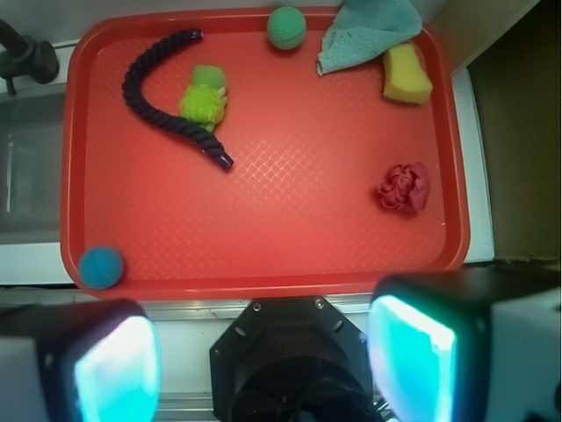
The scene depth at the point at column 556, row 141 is 22.2cm.
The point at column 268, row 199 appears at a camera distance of 29.9cm.
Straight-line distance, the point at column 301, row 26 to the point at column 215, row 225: 22.5cm.
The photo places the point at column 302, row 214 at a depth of 29.8cm.
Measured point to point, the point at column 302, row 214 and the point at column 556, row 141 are 23.6cm apart.
